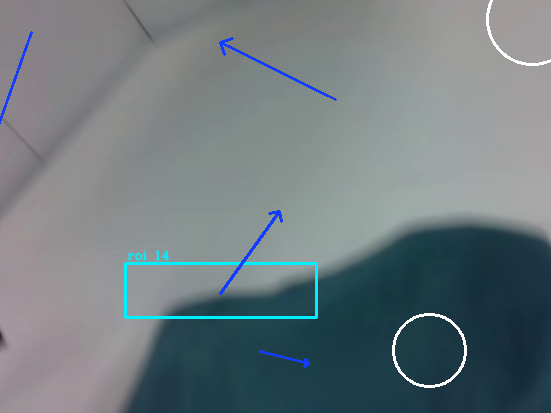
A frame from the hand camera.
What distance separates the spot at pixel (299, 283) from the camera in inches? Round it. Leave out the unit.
14
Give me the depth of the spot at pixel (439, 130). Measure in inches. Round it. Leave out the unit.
16
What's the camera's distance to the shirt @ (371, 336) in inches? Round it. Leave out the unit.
12
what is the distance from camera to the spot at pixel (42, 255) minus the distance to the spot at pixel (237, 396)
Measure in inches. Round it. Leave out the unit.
13
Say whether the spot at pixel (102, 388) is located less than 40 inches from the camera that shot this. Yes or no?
yes
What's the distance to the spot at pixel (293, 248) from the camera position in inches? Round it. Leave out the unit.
16
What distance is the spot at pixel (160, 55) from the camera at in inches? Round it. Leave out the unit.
40
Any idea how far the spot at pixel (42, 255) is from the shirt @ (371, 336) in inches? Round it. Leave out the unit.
19
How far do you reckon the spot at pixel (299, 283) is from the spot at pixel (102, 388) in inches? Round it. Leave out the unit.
7
